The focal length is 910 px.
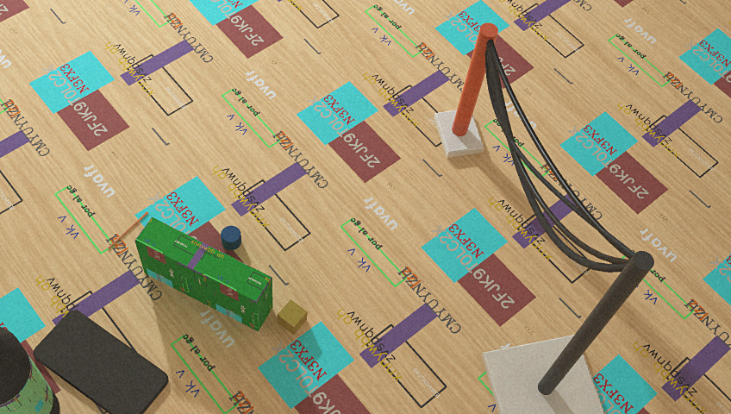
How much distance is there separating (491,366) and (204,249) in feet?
1.278

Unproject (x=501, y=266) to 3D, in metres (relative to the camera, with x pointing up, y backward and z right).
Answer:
(-0.081, -1.248, 0.185)

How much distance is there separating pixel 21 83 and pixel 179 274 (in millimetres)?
425

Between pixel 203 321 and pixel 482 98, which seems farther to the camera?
pixel 482 98

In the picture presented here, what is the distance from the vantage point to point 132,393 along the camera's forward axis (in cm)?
111.2

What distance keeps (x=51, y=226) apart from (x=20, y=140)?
0.493 ft

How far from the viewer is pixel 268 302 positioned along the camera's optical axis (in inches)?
45.39

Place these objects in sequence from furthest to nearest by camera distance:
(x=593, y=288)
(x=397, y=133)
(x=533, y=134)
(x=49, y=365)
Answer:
(x=397, y=133) > (x=593, y=288) > (x=49, y=365) > (x=533, y=134)

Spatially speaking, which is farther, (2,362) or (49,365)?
(49,365)

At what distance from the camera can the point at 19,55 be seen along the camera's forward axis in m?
1.359

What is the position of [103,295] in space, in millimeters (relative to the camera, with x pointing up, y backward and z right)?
(-114, -1181, -339)

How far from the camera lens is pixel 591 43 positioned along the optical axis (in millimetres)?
1459

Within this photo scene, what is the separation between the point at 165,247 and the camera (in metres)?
1.118

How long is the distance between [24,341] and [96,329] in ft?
0.292

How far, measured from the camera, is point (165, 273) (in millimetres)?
1164

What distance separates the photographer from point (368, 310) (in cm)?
120.1

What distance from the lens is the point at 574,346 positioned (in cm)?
101.1
